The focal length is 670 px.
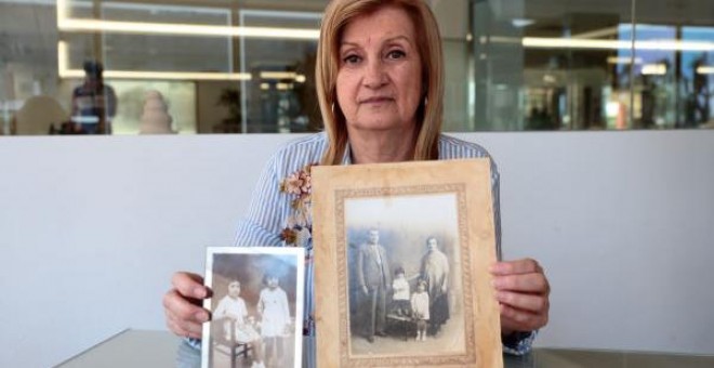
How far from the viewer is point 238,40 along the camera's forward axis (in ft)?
11.2

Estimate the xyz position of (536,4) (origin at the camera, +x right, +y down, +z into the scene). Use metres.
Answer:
(0.98, -0.98, 3.68)

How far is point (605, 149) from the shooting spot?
2.77 meters

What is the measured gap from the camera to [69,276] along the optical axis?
8.88 ft

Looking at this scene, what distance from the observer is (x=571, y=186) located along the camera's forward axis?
275 cm

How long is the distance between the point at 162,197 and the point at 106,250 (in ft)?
1.03

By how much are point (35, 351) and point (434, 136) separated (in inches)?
85.8

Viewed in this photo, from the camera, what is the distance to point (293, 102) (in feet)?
10.9

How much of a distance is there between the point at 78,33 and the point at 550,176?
89.0 inches

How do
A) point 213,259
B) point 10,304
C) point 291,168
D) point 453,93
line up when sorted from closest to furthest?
point 213,259, point 291,168, point 10,304, point 453,93

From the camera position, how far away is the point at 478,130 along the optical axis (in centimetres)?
307

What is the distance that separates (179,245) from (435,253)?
2.01 metres

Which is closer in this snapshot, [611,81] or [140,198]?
[140,198]

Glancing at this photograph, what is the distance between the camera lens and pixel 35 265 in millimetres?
2703

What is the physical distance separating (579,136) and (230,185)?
4.73ft

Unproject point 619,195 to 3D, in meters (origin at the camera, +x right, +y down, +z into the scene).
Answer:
(1.08, 0.05, 2.76)

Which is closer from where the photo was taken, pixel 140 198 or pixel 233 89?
pixel 140 198

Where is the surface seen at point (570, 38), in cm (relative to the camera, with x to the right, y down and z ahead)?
(119, -81, 374)

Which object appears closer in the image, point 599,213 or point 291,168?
point 291,168

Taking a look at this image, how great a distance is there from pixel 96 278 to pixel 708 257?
2506 mm

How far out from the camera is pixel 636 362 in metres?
1.20

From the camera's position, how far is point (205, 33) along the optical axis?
11.1 feet

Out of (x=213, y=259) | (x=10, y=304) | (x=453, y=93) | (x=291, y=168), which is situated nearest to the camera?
(x=213, y=259)
